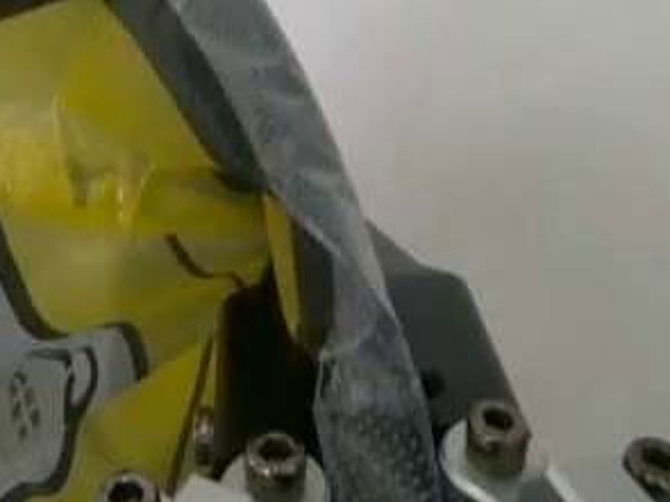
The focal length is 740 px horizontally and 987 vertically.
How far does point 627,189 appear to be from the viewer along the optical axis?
0.408 metres

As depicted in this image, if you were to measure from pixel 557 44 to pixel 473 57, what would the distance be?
4.1cm

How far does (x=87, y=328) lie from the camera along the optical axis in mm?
144

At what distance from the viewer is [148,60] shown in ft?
0.412

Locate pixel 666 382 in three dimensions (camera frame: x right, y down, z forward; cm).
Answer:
(18.8, 5.7, 44.8)

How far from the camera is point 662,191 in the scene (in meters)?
0.412

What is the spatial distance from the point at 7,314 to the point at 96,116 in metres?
0.039

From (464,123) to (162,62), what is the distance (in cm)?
28.1

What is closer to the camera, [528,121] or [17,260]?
[17,260]

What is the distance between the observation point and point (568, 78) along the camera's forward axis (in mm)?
386

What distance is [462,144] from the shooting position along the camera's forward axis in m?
0.390

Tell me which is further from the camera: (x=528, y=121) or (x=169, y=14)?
(x=528, y=121)

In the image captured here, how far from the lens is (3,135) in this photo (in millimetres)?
131

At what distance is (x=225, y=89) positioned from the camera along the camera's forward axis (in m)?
0.112

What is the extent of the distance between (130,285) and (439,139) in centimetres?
27.1

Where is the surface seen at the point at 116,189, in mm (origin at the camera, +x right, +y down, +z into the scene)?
(-40, -8, 131)

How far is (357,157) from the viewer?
1.277 feet

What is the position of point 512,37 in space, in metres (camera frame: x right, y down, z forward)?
(0.086, -0.079, 0.377)

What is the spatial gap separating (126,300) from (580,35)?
0.990 ft

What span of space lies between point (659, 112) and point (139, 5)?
13.38 inches
